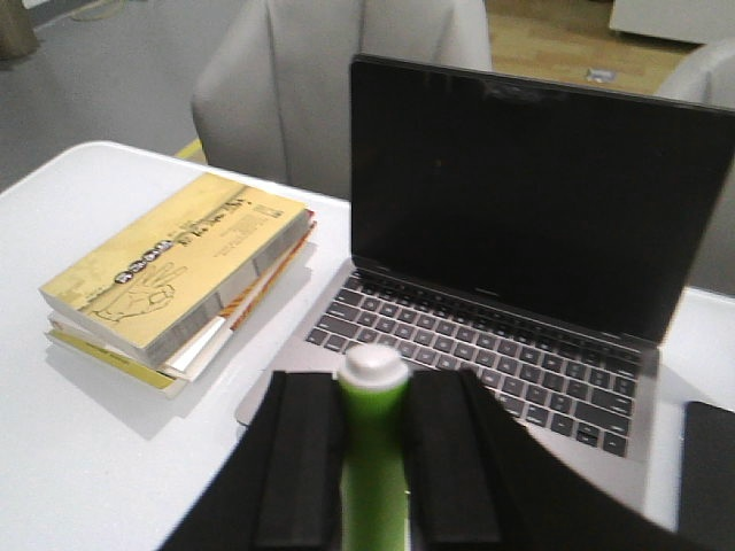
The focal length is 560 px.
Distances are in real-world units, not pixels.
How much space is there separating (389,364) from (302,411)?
0.020 meters

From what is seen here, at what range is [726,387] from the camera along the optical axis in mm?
468

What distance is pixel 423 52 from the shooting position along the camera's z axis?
2.696ft

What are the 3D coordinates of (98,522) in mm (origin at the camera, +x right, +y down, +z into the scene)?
(-192, 189, 413)

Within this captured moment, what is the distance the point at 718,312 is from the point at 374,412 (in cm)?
52.7

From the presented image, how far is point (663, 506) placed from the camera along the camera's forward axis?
400 mm

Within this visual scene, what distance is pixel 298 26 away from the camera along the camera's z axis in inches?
34.48

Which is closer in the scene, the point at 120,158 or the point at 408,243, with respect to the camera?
the point at 408,243

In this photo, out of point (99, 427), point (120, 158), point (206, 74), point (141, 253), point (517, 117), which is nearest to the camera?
point (517, 117)

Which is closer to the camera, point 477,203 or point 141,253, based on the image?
point 477,203

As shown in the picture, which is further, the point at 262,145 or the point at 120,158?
the point at 262,145

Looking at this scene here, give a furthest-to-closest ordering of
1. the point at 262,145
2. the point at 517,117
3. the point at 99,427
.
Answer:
1. the point at 262,145
2. the point at 99,427
3. the point at 517,117

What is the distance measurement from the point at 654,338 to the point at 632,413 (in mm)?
78

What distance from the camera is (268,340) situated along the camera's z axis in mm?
529

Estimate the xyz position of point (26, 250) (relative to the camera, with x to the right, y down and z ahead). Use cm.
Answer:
(-38.0, -1.3, 64.4)

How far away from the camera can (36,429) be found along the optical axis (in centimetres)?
47.3

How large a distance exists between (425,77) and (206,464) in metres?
0.352

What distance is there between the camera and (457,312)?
52.8 centimetres

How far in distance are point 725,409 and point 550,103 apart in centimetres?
27.9

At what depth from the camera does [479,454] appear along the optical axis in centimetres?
8.9

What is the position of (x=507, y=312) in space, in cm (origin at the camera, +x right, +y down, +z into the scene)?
(13.3, 4.7, 52.6)

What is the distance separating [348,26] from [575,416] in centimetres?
67.1

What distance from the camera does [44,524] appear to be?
415mm
